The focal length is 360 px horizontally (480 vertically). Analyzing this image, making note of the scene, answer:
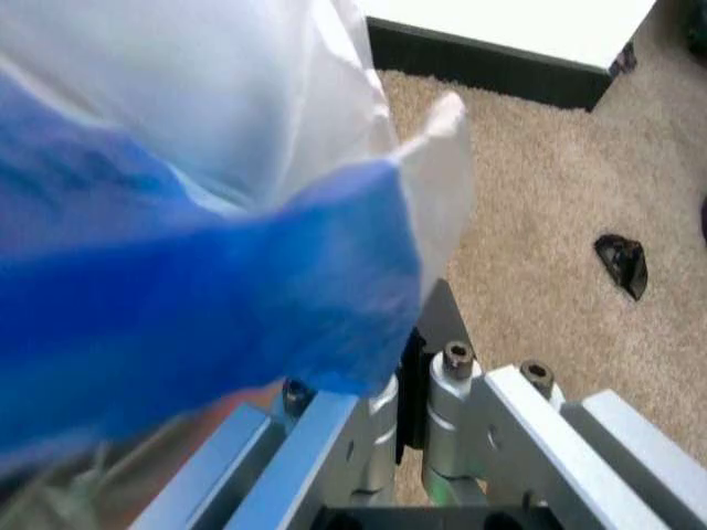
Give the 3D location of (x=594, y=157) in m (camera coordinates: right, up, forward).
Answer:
(0.329, 0.111, 0.475)

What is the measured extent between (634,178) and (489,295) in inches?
10.97

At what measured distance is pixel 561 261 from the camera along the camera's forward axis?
40.3cm

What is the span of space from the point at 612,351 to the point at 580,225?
118 millimetres

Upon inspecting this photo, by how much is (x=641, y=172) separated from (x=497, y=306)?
295 mm

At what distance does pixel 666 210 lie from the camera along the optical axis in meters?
0.460

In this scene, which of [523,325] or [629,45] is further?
[629,45]

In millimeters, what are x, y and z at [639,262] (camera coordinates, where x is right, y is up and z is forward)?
(337, 5, 412)

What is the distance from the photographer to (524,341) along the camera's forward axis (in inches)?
14.13

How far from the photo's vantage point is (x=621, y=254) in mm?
413

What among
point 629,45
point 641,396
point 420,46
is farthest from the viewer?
point 629,45

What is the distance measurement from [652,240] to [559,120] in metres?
0.160

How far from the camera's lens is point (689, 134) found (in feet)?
1.729

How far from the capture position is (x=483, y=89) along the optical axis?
479 mm

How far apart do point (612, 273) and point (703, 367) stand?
0.367ft

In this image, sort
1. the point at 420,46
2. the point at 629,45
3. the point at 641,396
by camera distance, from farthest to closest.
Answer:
1. the point at 629,45
2. the point at 420,46
3. the point at 641,396

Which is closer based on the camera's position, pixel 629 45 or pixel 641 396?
pixel 641 396

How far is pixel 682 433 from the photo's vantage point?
34.8 centimetres

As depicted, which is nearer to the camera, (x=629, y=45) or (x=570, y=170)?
(x=570, y=170)

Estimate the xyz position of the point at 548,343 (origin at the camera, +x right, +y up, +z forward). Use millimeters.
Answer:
(202, -58, 362)

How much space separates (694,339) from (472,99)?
1.065 ft

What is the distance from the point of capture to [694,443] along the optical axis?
1.136ft

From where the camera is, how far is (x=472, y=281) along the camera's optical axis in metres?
0.376
